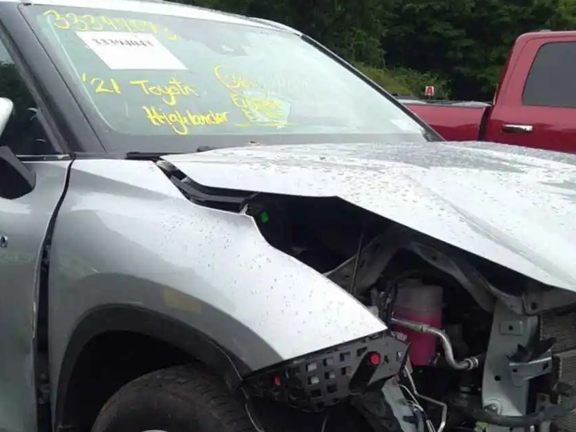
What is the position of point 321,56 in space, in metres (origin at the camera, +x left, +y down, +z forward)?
(-0.14, -0.67, 4.18)

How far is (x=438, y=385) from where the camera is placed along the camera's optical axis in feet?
7.75

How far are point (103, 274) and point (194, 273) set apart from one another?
13.5 inches

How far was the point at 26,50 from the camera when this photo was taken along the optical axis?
304cm

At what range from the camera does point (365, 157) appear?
288 centimetres

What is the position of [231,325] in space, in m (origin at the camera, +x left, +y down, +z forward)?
(0.13, 0.25, 2.17)

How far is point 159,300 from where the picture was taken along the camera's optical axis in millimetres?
2356

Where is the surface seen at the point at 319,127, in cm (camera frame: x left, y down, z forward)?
(-11, -31, 353)

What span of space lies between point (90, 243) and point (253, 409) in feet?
2.31

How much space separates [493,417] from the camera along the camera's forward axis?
7.35 ft

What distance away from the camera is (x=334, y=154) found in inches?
115

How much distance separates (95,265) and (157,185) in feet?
0.87

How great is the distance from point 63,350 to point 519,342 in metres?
1.22

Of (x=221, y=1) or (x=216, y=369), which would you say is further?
(x=221, y=1)

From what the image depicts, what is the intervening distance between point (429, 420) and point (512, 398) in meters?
0.21

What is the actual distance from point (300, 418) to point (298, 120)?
1.58 m

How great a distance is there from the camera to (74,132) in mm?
2849

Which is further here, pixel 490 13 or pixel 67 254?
pixel 490 13

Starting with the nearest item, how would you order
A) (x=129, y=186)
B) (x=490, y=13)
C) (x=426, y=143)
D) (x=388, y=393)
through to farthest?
1. (x=388, y=393)
2. (x=129, y=186)
3. (x=426, y=143)
4. (x=490, y=13)

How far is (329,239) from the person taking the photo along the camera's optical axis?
2.53 metres

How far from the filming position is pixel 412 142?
366 cm

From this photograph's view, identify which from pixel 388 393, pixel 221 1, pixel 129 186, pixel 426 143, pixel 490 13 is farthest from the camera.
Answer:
pixel 490 13

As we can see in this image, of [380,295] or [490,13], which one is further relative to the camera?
[490,13]
